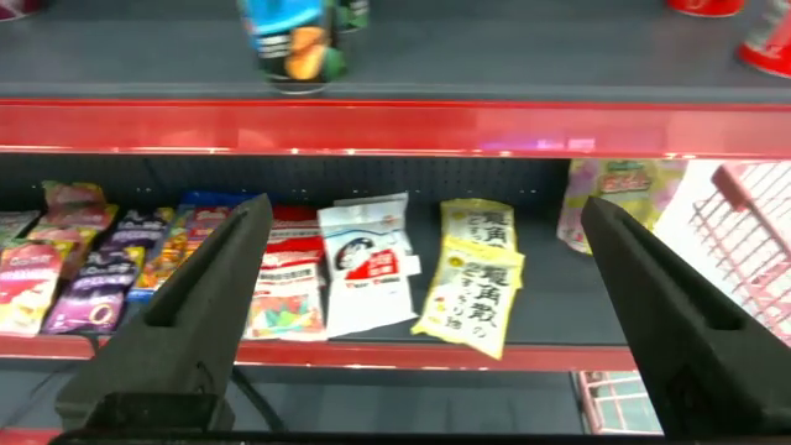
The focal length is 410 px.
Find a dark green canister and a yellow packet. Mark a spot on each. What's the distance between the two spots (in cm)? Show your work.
Dark green canister: at (297, 37), depth ≈ 27.0 cm
Yellow packet: at (476, 291), depth ≈ 63.5 cm
Offset in the image plane ≈ 29.9 cm
Depth offset = 63.5 − 27.0 = 36.5 cm
Distance = √(offset in the image plane² + depth offset²) = √(29.9² + 36.5²) = 47.2 cm
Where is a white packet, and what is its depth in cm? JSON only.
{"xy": [371, 266], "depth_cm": 64.8}
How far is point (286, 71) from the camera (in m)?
0.288
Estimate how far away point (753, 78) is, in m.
0.306
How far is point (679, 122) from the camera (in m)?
0.296
